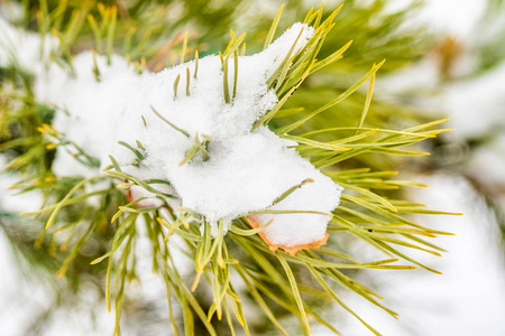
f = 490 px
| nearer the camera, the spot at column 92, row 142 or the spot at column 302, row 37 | spot at column 302, row 37 |
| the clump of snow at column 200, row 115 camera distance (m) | 0.175 |
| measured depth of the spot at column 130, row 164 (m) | 0.190 |
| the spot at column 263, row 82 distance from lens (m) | 0.180 |
